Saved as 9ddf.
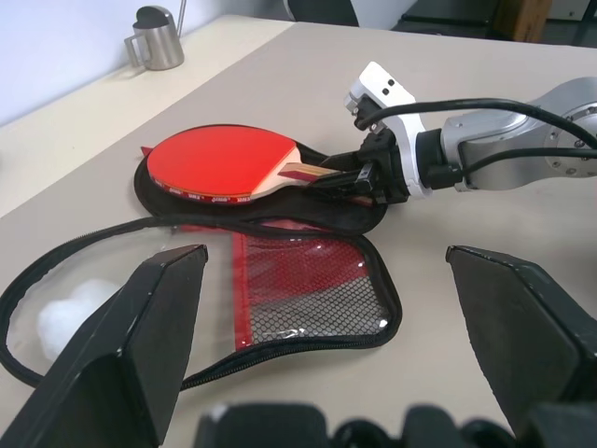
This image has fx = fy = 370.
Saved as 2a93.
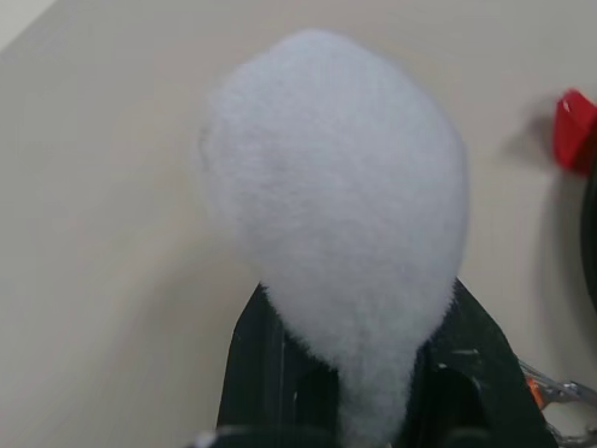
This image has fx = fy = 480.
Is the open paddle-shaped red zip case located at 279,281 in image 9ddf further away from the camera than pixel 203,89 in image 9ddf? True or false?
False.
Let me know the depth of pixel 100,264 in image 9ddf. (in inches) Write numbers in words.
Twelve inches.
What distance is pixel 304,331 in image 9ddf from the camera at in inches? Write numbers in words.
Ten inches.
